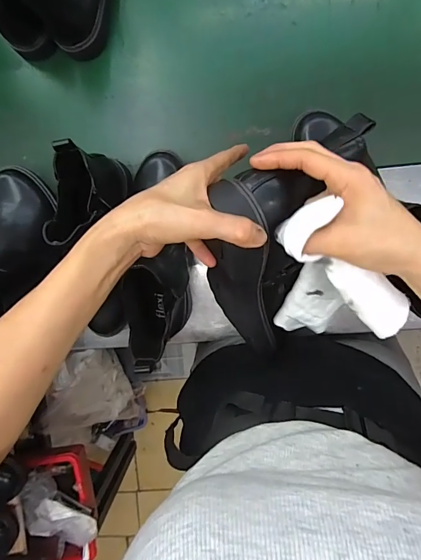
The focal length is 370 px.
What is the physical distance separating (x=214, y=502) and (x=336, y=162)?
0.23m

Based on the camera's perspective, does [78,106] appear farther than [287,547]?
Yes

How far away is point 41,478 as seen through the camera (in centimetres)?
74.4

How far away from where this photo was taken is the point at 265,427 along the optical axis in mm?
340

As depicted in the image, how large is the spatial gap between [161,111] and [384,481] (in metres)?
0.54

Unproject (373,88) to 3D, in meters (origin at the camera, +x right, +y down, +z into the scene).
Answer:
(0.239, -0.282, 0.515)

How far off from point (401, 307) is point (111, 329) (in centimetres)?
39.3

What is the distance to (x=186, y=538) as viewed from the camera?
0.663ft

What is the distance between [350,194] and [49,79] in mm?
542

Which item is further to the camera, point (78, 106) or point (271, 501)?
point (78, 106)

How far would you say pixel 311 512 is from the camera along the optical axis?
21.3cm

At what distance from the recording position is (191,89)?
1.842 feet

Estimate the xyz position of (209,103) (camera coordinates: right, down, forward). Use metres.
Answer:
(-0.002, -0.287, 0.569)

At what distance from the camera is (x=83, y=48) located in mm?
520

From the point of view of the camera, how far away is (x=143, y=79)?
55.4 centimetres

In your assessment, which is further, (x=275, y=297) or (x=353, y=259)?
(x=275, y=297)

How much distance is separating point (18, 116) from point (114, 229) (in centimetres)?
46.3

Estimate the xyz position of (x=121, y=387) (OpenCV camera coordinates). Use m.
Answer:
(-0.244, 0.287, 1.072)

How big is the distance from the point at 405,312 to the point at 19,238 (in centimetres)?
47.4

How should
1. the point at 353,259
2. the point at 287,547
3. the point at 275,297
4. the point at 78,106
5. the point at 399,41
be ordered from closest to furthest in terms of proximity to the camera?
the point at 287,547 < the point at 353,259 < the point at 275,297 < the point at 399,41 < the point at 78,106

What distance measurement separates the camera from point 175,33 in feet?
1.76

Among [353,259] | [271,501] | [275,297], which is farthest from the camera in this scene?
[275,297]

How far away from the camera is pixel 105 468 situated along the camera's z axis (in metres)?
1.29
